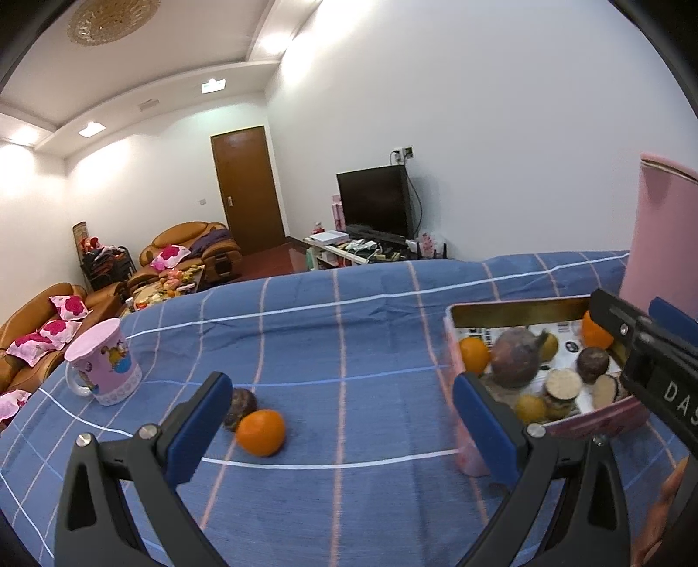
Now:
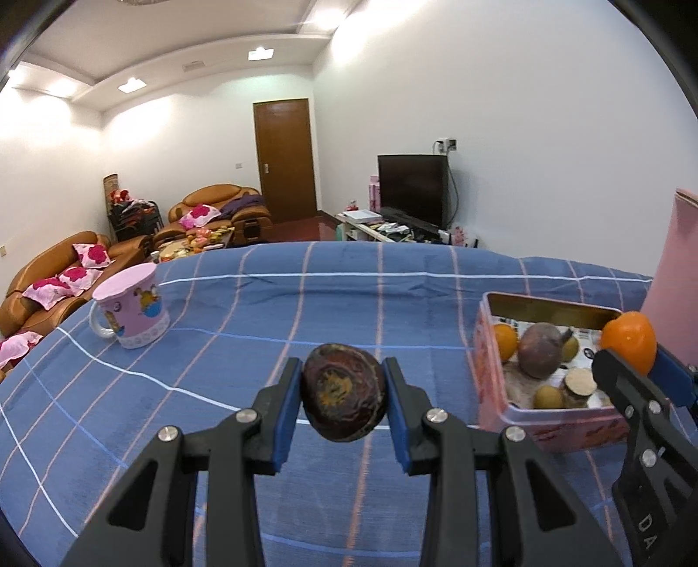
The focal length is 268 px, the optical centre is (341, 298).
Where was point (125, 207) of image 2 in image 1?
[96, 255]
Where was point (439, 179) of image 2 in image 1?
[399, 189]
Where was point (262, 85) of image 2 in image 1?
[218, 117]
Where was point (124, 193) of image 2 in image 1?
[94, 240]
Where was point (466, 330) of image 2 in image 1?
[434, 348]
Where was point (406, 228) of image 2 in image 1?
[373, 243]
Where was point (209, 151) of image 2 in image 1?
[172, 189]
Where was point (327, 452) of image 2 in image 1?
[297, 497]
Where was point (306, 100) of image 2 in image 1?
[261, 128]
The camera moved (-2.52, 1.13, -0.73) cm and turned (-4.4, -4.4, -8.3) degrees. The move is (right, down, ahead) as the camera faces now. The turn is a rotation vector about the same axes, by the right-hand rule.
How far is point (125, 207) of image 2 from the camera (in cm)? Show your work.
Same point in image 1: (96, 255)
Lens distortion: too large to triangulate
Depth ≈ 273.0 cm
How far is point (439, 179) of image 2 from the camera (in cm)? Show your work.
Same point in image 1: (399, 189)
Lens distortion: too large to triangulate
Depth ≈ 134.5 cm
